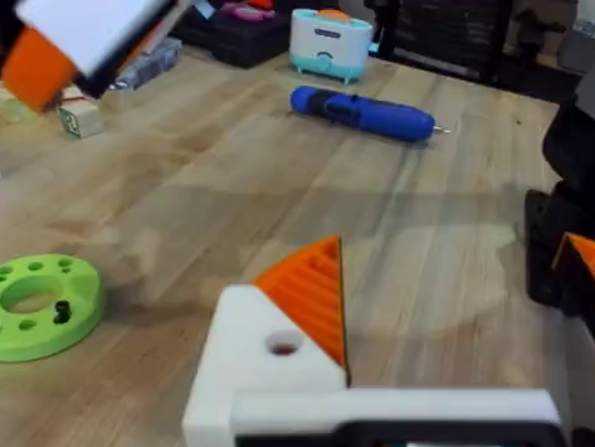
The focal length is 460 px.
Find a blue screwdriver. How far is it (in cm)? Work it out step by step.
Location: (361, 112)
Edge pixels: (290, 99), (436, 130)
Apparent size = √((436 − 290)² + (130 − 99)²) = 149 px
Real size ≈ 21.0 cm
Depth = focal length × real size ÷ apparent size = 460 × 21.0 ÷ 149 = 64.8 cm
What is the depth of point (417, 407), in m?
0.09
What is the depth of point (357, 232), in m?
0.47
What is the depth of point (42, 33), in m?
0.21
